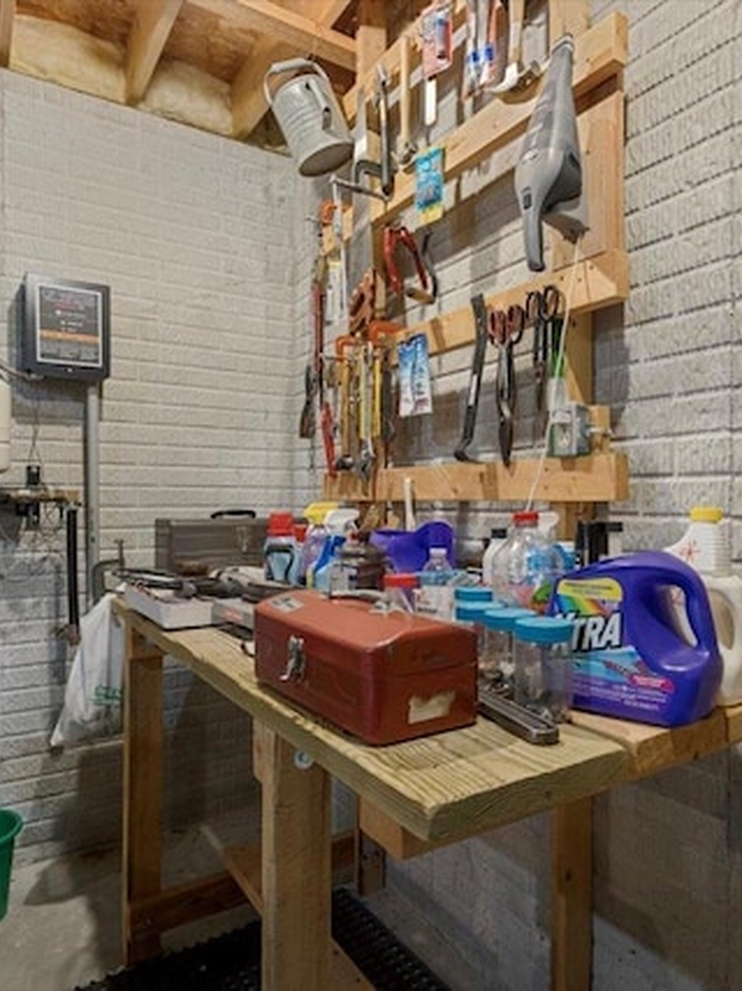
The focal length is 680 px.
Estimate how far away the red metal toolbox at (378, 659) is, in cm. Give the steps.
Edge pixels: (253, 646), (477, 698)
Physical size ≈ 26.3 cm
Apparent size = √((477 - 253)² + (698 - 646)²) = 230 px
Distance = focal length × physical size / apparent size = 680 × 26.3 / 230 = 77.8 cm
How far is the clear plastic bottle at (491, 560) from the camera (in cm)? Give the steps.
Edge pixels: (503, 527), (484, 585)
Physical size ≈ 10.4 cm
Apparent size = √((503 - 484)² + (585 - 527)²) = 61 px
Distance = focal length × physical size / apparent size = 680 × 10.4 / 61 = 115.9 cm
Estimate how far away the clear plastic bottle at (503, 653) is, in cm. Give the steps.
Edge pixels: (511, 606), (487, 685)
Physical size ≈ 11.4 cm
Apparent size = √((511 - 487)² + (685 - 606)²) = 83 px
Distance = focal length × physical size / apparent size = 680 × 11.4 / 83 = 93.4 cm
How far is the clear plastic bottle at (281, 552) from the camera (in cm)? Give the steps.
Edge pixels: (283, 511), (277, 582)
Physical size ≈ 17.2 cm
Apparent size = √((283 - 277)² + (582 - 511)²) = 71 px
Distance = focal length × physical size / apparent size = 680 × 17.2 / 71 = 164.7 cm
